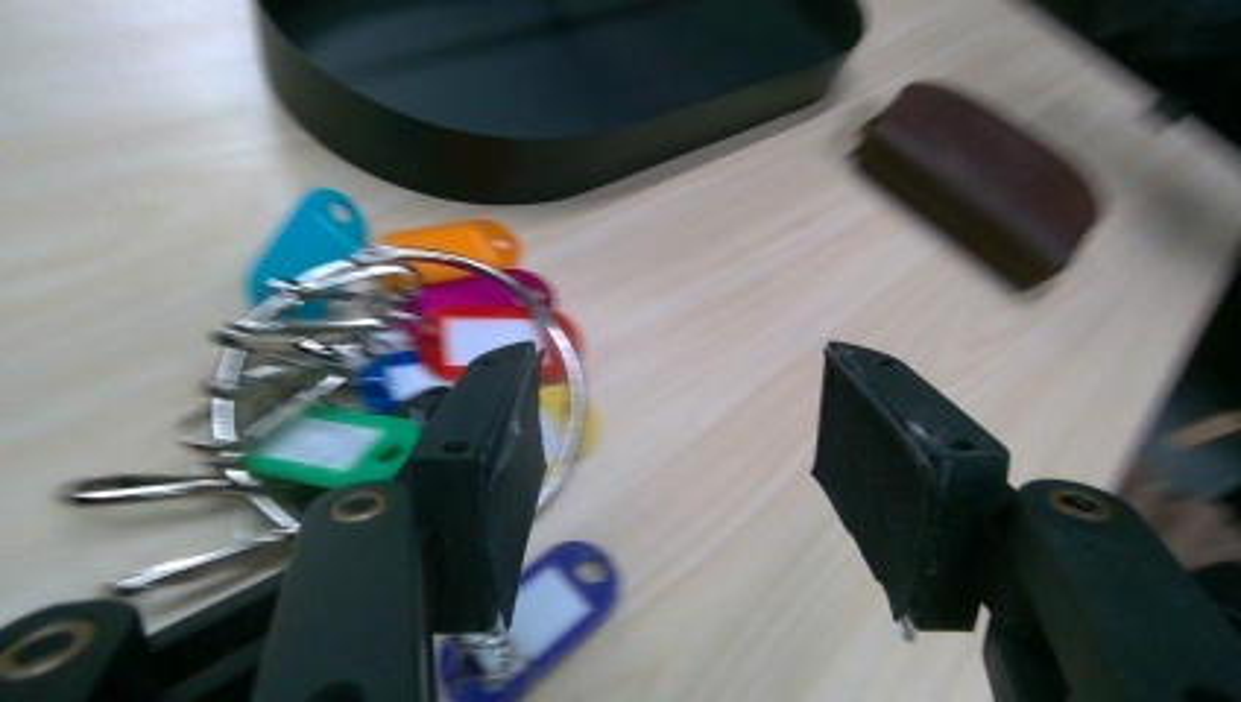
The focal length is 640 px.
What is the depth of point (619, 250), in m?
0.222
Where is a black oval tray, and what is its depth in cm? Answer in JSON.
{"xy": [560, 150], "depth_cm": 20.5}
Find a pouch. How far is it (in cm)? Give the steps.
Position in the image: (979, 176)
Edge pixels: (885, 108), (1075, 251)
Size in the image = √((1075 − 885)² + (251 − 108)²) = 238 px
Real size ≈ 10.0 cm
Depth = focal length × real size ÷ size in the image = 640 × 10.0 ÷ 238 = 26.9 cm
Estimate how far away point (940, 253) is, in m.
0.280
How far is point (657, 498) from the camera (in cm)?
17.5
